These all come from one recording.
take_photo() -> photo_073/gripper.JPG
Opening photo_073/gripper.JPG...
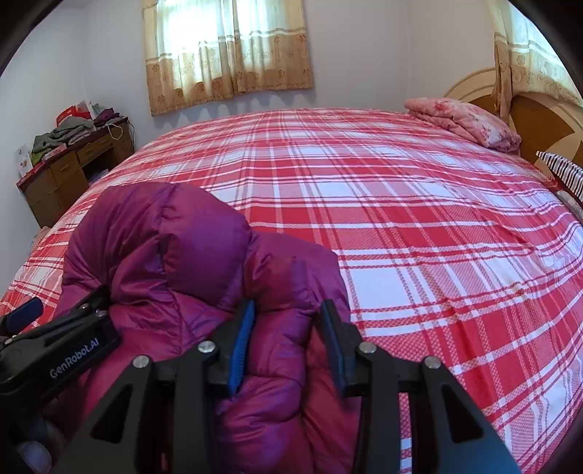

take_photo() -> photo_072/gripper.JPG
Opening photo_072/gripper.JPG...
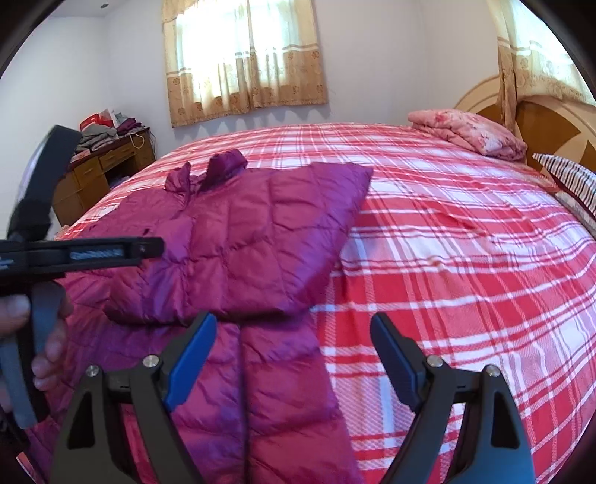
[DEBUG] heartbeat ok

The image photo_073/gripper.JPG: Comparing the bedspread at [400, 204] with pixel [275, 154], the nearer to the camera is the bedspread at [400, 204].
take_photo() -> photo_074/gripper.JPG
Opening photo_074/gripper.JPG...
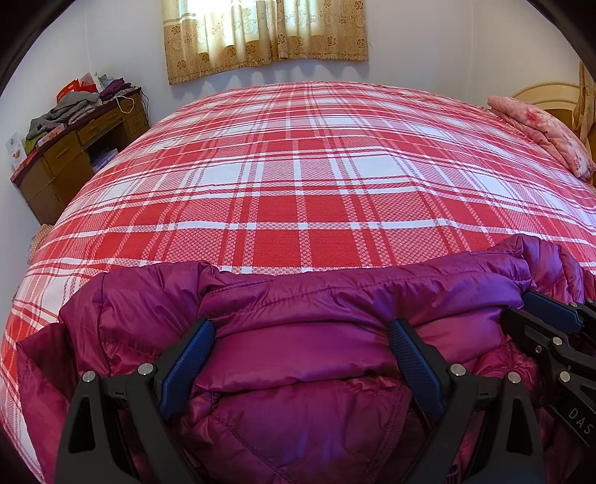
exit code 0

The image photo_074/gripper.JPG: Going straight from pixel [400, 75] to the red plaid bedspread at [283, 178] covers 186.3cm.
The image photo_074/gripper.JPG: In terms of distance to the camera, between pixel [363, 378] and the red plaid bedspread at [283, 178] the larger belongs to the red plaid bedspread at [283, 178].
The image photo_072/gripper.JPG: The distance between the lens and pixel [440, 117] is 76.6cm.
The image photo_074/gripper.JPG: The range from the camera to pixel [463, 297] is 9.6cm.
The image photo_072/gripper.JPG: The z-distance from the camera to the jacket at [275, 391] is 12.1cm.
